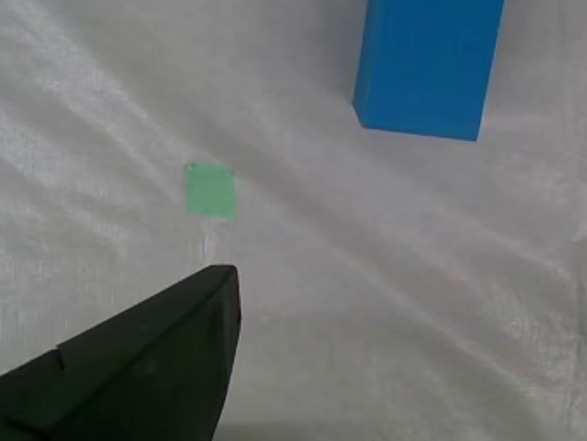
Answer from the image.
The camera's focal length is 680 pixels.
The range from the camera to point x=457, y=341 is 29.1 cm.
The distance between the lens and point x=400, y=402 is 30.0 cm.
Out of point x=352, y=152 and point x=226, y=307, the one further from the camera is point x=352, y=152.
